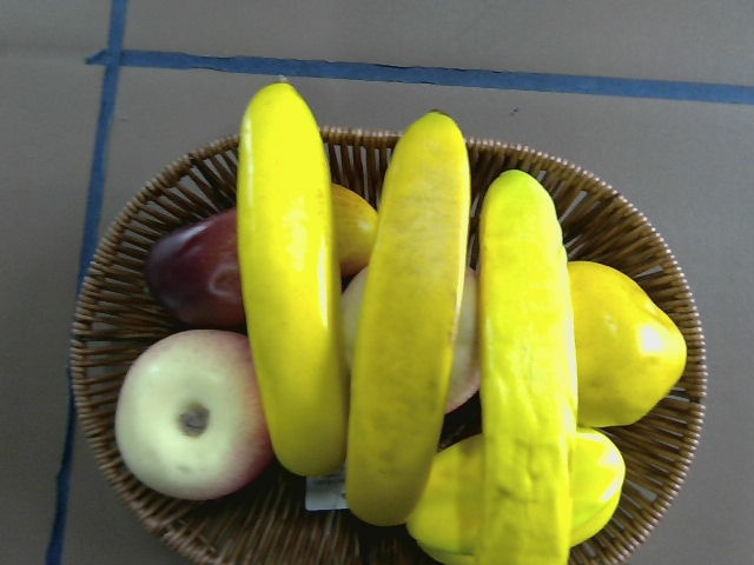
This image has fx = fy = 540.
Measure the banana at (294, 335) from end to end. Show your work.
True size ~ 17.4 cm
Edge pixels: (273, 84), (306, 475)
Size in the image = sqrt((306 - 273)**2 + (475 - 84)**2) = 392 px
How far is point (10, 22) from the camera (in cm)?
33.6
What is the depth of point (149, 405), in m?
0.242
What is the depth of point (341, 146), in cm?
27.6
